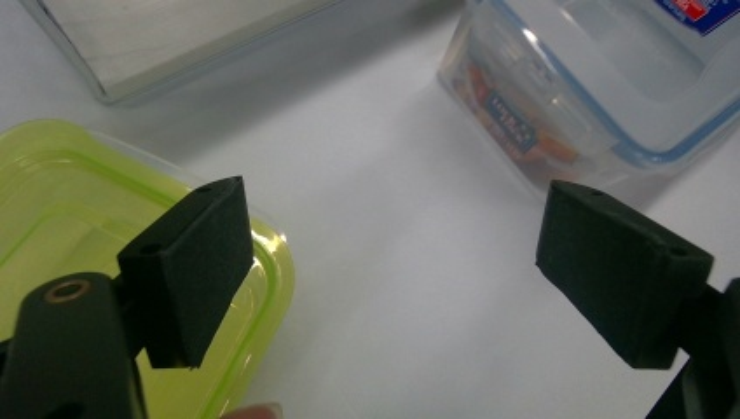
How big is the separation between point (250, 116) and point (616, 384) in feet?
0.75

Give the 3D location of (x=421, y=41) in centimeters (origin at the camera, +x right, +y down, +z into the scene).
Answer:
(3.3, -10.8, 24.1)

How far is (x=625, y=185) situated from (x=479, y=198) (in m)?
0.10

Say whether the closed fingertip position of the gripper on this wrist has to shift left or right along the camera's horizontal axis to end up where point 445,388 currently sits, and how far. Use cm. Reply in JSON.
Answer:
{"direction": "right", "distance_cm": 2.9}

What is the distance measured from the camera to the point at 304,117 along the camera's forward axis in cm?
20.6

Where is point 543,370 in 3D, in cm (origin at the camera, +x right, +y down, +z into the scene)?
(8.2, 7.7, 17.9)

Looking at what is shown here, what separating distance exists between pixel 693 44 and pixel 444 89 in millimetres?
207

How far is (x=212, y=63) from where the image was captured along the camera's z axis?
206 millimetres

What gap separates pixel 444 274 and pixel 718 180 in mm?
203

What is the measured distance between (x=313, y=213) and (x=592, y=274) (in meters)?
0.13

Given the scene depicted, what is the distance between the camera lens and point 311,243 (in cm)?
18.1

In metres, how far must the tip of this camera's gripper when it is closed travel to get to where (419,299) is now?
0.09

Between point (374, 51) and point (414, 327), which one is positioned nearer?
point (414, 327)

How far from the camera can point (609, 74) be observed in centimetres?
26.1

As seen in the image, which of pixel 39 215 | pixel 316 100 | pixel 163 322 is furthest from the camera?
pixel 316 100

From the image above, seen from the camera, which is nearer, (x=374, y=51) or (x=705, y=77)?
(x=374, y=51)

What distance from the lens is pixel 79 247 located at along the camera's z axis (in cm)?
16.2

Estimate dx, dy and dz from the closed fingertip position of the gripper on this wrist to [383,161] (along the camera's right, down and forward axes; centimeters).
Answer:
(0.2, -2.1, 9.7)

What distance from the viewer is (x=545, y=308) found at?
19.0 cm

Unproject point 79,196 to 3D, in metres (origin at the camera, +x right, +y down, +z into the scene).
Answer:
(-0.129, -0.006, 0.167)

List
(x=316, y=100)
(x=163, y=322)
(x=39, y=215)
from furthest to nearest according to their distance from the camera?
(x=316, y=100), (x=39, y=215), (x=163, y=322)

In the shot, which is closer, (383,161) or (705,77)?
(383,161)

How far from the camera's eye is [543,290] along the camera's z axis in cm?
19.4

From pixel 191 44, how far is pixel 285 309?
14.3 centimetres

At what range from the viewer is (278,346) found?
163mm

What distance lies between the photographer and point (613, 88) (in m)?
0.26

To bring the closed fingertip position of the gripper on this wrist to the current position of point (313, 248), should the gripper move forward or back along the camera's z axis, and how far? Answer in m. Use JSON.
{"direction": "forward", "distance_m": 0.073}
